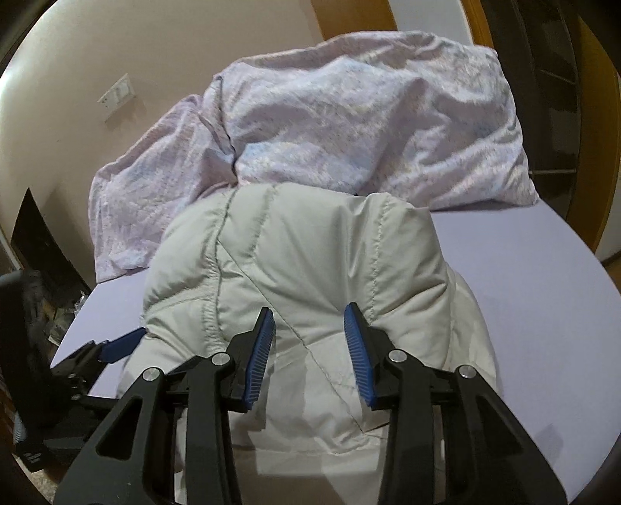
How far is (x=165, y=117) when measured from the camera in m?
0.40

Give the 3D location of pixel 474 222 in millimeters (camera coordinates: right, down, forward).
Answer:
(267, -48, 317)

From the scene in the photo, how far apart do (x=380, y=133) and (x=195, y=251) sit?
308mm

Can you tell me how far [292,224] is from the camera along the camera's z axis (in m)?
0.13

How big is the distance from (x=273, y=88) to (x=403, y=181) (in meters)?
0.27

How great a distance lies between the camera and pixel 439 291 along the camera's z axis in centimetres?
10.1

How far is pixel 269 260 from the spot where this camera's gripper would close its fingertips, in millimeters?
40

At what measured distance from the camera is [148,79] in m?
0.40

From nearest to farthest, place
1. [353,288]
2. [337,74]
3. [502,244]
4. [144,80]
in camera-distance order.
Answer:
[353,288]
[502,244]
[337,74]
[144,80]

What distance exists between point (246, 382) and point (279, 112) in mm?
403

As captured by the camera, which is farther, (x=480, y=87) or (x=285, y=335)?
(x=480, y=87)

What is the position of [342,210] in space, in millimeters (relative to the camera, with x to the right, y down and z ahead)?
(17, -22, 124)

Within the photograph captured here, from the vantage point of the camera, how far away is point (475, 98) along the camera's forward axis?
271mm

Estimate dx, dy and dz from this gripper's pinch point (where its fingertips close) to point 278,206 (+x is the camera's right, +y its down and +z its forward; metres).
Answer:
(-0.020, -0.064, 0.012)

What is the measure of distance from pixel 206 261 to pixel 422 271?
128 mm

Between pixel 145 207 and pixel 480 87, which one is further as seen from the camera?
pixel 145 207

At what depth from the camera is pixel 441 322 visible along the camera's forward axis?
0.10 meters

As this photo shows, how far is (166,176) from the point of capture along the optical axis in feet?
1.41

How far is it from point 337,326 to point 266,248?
0.190 feet

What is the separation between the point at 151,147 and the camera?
0.42m

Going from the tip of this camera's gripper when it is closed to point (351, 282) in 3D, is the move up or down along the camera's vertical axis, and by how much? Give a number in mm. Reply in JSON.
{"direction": "up", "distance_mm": 21}

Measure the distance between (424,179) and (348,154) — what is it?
5.02 inches

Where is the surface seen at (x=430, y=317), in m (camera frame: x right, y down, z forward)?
(0.055, 0.030, 0.096)

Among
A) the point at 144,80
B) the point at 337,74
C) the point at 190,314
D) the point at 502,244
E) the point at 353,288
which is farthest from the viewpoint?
the point at 144,80

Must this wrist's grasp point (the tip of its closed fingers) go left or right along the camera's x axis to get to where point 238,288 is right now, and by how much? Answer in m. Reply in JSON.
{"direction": "left", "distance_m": 0.042}

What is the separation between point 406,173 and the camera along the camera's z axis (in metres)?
0.35

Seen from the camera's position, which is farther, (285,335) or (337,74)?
(337,74)
